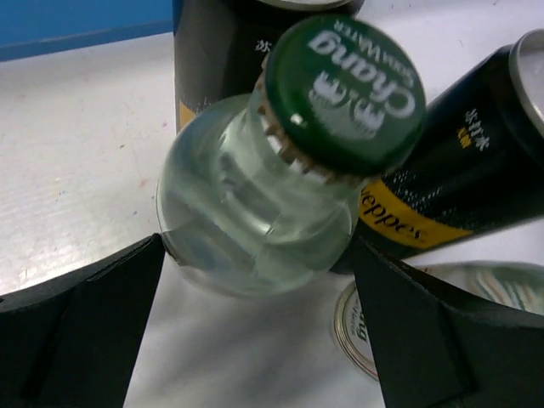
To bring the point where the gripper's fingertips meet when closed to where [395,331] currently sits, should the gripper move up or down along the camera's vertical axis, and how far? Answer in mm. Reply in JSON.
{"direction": "down", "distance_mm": 20}

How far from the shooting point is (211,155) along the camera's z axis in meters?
0.100

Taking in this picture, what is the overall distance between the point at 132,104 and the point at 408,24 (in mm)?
246

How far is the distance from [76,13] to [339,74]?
8.30 inches

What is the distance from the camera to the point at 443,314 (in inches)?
2.89

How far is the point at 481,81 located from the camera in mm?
97

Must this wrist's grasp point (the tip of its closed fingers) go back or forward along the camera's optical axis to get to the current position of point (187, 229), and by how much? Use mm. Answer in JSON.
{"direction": "back", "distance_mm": 34}

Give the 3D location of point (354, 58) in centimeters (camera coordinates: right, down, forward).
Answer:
(1.9, -3.4, 7.6)

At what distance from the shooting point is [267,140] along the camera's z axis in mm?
77

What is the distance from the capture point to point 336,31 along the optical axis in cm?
7.8

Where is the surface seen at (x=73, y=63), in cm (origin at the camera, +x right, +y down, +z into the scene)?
(-12.4, -9.0, 20.6)

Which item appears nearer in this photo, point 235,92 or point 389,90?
point 389,90

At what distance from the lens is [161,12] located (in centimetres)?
22.1

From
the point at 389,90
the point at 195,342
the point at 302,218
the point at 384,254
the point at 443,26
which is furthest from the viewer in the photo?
the point at 443,26

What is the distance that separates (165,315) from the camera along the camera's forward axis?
187 mm

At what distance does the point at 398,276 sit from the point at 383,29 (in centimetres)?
25.9

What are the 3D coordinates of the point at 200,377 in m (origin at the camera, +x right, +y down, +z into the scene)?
(-0.039, 0.096, 0.185)

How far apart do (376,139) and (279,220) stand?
0.123ft

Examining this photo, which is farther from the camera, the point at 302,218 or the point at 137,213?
the point at 137,213

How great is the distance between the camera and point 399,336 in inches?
3.81

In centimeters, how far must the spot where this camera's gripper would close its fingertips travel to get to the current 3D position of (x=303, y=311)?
8.1

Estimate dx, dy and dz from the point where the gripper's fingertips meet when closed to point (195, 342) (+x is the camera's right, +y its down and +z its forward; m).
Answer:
(-0.037, 0.060, 0.039)

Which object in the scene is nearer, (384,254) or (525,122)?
(525,122)

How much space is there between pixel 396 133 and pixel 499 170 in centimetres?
4.5

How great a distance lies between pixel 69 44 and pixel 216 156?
17.5cm

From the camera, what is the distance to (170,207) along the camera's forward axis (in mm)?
118

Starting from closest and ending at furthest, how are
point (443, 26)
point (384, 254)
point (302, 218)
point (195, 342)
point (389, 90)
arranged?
1. point (389, 90)
2. point (302, 218)
3. point (384, 254)
4. point (195, 342)
5. point (443, 26)
